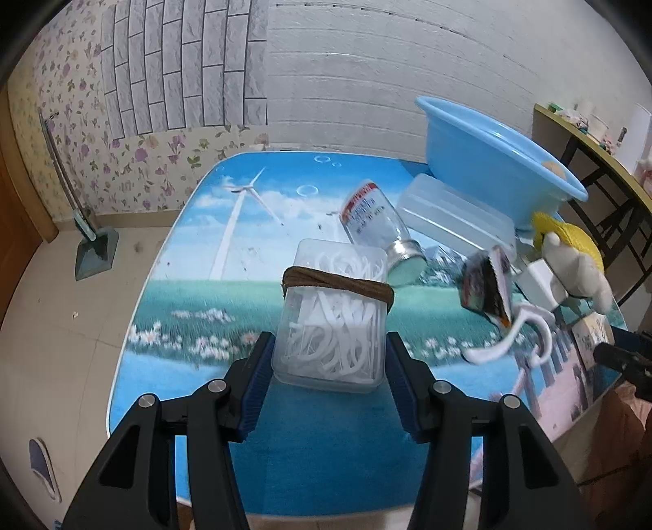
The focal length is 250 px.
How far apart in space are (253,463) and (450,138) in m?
0.30

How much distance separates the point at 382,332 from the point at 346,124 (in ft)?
2.40

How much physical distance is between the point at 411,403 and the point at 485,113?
89.9cm

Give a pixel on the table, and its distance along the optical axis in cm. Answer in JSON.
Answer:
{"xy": [196, 285], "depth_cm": 15.6}

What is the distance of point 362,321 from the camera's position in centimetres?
11.6

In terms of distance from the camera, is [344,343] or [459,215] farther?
[459,215]

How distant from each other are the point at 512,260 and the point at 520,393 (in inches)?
4.23

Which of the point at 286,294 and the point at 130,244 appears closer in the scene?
the point at 286,294

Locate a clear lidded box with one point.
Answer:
[452,220]

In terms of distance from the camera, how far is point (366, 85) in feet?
1.85

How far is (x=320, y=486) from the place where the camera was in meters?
0.09

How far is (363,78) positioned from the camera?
1.796ft

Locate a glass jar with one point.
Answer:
(375,220)

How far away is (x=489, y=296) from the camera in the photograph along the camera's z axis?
14.3 centimetres

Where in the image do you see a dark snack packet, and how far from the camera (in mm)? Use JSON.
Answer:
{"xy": [487, 285], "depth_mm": 142}

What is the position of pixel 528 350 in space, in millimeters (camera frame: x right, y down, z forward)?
(153, 59, 137)

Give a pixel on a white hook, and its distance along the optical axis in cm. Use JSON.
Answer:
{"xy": [514, 334], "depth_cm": 13.4}

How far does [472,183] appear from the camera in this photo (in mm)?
216

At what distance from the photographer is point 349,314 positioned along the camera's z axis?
4.61 inches

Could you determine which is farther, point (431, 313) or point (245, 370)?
point (431, 313)

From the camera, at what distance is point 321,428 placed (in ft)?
0.35

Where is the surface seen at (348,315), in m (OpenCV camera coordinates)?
(0.010, 0.020, 0.117)
